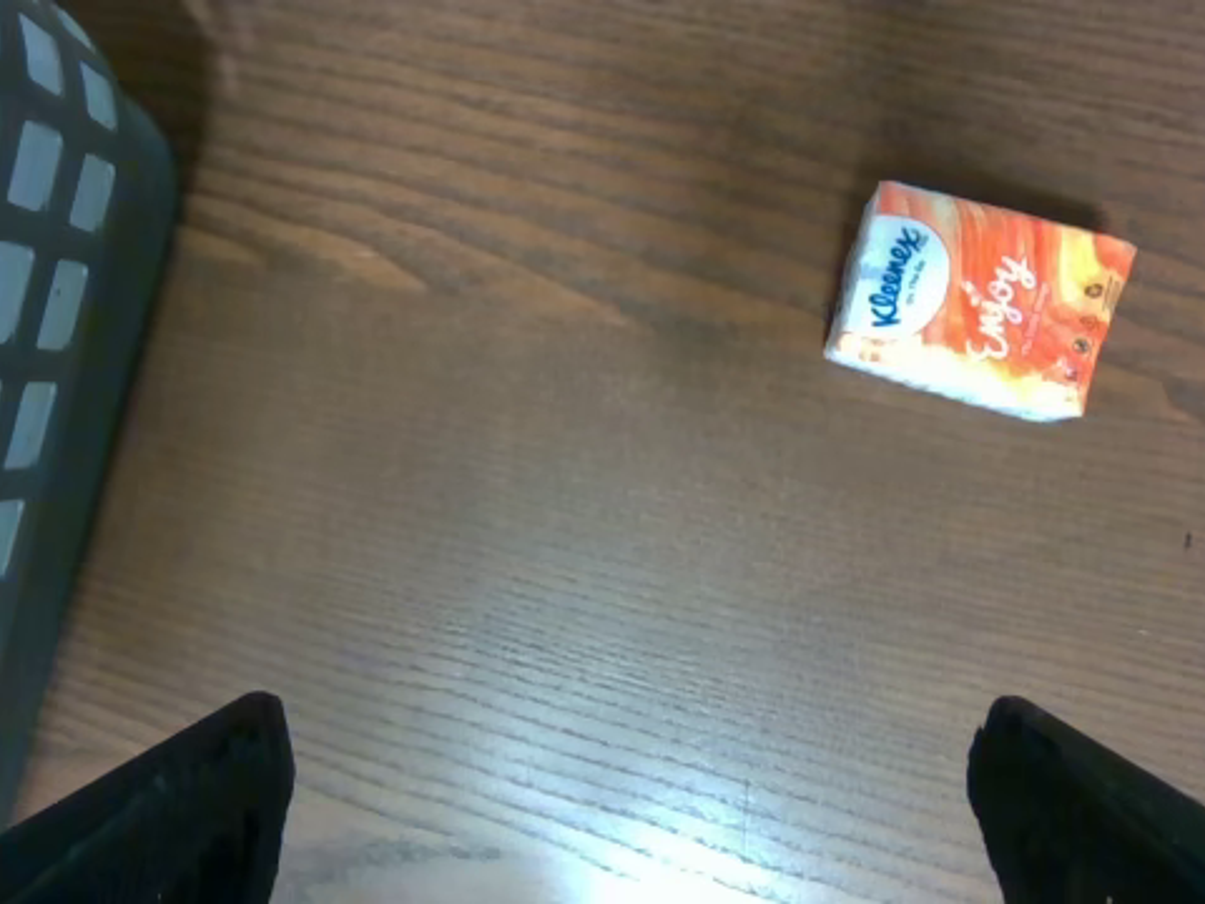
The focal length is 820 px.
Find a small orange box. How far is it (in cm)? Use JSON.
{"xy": [980, 285], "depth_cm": 23.0}
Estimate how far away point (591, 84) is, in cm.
27.4
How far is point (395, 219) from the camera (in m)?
0.281
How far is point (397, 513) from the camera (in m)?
0.282
